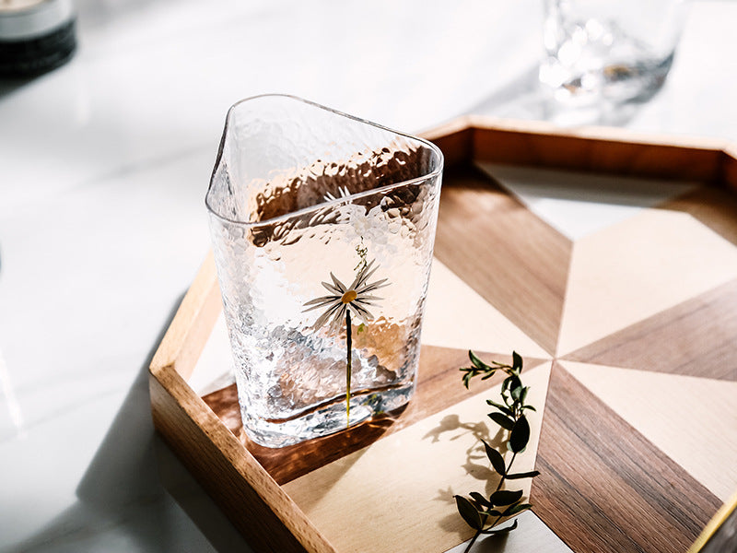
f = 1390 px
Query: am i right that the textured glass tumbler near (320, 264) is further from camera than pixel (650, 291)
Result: Nope
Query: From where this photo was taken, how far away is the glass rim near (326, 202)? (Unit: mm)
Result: 444 mm
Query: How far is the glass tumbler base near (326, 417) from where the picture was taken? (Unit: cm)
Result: 49 cm
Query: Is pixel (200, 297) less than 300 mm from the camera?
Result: Nope
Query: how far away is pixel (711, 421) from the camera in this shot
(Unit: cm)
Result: 51 cm
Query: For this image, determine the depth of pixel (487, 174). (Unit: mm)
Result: 642 mm
